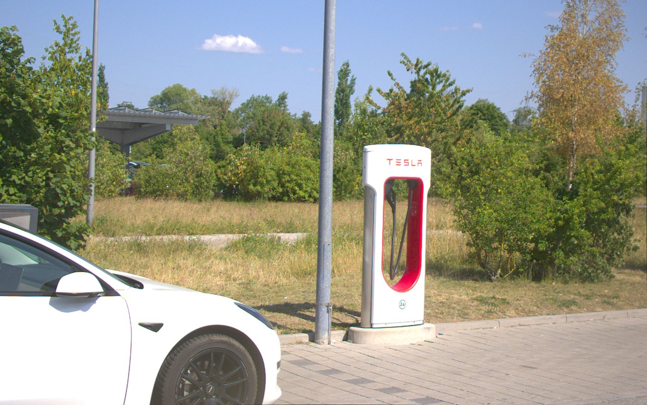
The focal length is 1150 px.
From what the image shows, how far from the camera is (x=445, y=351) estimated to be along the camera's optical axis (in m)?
10.5

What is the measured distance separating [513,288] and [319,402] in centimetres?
664

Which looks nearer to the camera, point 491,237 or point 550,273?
point 491,237

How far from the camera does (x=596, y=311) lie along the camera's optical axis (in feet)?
43.0

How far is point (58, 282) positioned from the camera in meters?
6.39

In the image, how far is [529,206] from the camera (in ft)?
48.2

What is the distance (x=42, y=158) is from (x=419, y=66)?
104ft

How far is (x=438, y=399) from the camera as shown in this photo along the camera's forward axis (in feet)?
27.9

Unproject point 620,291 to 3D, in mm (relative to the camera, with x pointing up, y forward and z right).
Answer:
(-1188, 14936, 3868)

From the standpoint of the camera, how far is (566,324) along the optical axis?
1231 cm

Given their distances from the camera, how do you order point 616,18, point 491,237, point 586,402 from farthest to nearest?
point 616,18
point 491,237
point 586,402

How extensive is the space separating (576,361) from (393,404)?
105 inches

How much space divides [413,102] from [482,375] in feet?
113

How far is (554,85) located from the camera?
115 feet

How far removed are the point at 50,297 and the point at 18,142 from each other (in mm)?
5045

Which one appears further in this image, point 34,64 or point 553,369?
point 34,64

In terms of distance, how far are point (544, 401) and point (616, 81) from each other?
28.8 metres

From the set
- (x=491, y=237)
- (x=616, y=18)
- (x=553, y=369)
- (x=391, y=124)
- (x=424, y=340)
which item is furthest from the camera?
(x=391, y=124)

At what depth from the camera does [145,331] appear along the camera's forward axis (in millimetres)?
6566

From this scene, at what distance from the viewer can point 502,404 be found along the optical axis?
837cm

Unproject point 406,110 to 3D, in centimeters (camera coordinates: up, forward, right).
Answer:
(324, 4278, 316)

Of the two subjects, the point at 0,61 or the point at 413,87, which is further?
the point at 413,87

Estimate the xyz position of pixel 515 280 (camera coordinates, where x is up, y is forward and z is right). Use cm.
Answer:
(-106, 1499, 252)
